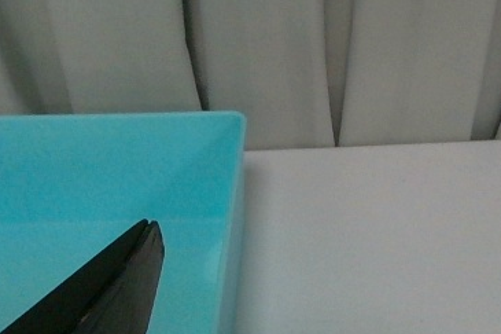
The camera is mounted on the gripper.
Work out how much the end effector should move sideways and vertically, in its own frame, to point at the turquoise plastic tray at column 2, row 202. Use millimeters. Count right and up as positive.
(-270, -219)

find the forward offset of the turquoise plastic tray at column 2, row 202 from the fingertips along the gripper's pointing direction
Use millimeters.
267

